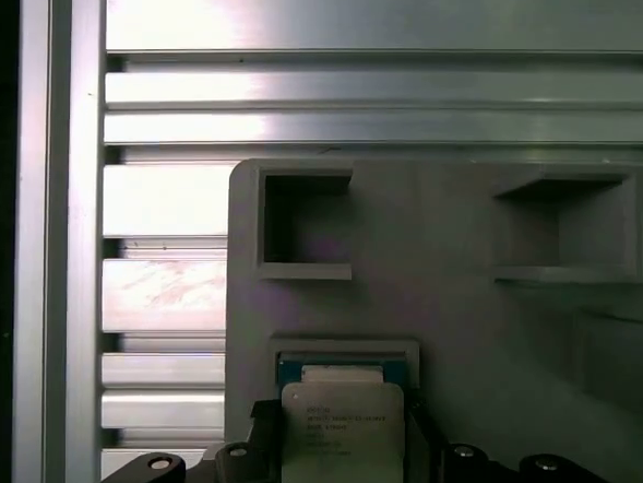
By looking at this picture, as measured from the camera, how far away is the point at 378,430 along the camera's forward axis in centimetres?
14.6

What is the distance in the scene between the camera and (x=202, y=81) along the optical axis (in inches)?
7.32

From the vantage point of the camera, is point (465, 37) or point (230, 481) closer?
point (230, 481)

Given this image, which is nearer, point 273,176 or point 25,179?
point 273,176

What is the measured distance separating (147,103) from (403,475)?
17.9cm

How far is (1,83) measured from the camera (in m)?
0.186

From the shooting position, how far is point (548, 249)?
0.581 feet

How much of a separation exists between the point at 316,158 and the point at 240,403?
10.5cm

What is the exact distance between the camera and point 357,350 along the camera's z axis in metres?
0.164

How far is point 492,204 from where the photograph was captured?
178 mm

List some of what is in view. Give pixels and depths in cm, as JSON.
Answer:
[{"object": "grey plastic tray", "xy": [437, 308], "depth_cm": 17.6}, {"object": "cpu", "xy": [341, 436], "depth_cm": 14.6}]

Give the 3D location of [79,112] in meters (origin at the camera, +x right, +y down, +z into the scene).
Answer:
(-0.104, -0.056, 0.184)

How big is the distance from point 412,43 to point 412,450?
0.160 metres

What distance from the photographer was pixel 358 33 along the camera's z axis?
0.613ft

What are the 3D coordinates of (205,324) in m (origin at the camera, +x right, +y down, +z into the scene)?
(-0.049, 0.035, 0.181)

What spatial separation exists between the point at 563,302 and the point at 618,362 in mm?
30

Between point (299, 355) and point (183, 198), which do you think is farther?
point (183, 198)

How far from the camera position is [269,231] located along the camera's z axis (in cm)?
15.0
